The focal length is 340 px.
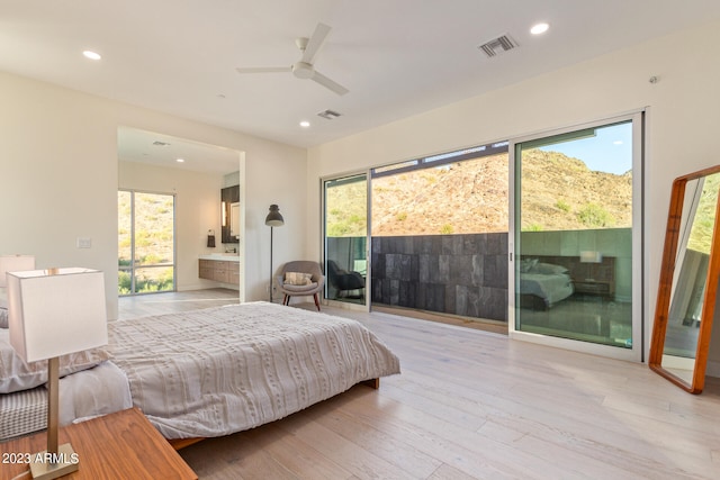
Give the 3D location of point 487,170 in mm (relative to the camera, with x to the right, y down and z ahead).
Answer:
(2241, -1224, 5938)

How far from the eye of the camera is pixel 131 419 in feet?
4.03

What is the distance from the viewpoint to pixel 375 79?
3.68 meters

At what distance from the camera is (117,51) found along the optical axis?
3.09 m

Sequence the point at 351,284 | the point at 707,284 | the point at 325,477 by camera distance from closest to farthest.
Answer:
the point at 325,477 → the point at 707,284 → the point at 351,284

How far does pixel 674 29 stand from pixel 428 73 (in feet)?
6.75

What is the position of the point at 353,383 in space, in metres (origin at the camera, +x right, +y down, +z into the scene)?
(-0.04, 0.99, 2.33)

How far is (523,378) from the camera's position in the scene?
2.74 m

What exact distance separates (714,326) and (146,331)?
4.35m

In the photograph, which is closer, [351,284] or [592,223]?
[592,223]

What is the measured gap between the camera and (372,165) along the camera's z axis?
5266 millimetres

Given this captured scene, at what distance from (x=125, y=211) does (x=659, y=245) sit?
8.44 m

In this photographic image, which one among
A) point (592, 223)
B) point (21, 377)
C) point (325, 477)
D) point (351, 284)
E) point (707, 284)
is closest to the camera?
point (21, 377)

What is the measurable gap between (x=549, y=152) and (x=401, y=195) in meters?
3.16

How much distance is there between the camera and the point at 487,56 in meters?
3.22

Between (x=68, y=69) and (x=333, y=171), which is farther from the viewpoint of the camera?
(x=333, y=171)

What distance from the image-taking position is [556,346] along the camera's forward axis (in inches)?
139

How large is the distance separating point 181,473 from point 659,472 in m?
2.08

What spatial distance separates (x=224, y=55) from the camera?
3.18 meters

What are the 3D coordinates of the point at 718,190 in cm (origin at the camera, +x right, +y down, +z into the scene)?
(270, -37, 255)

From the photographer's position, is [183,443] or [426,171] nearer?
[183,443]

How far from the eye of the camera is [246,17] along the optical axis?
2.66m

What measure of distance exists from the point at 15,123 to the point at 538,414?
17.9ft
